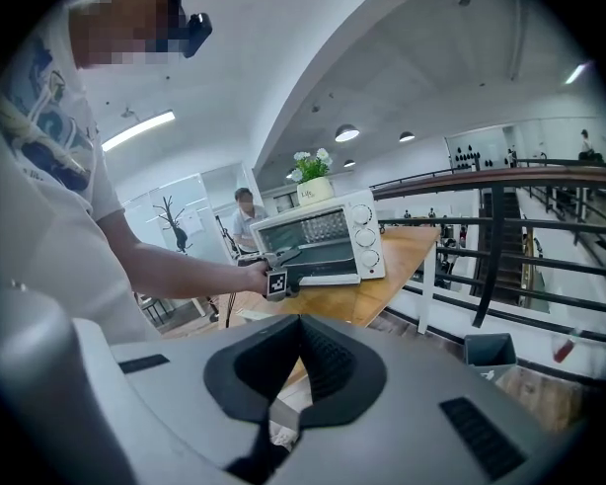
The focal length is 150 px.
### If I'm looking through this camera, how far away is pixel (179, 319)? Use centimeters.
201.4 cm.

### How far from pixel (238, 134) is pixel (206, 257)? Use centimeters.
271.6 cm.

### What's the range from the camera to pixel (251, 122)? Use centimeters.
229.2 cm.

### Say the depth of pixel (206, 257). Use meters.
2.764 m.

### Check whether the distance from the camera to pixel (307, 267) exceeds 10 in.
Yes.

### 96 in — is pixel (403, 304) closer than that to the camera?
Yes.

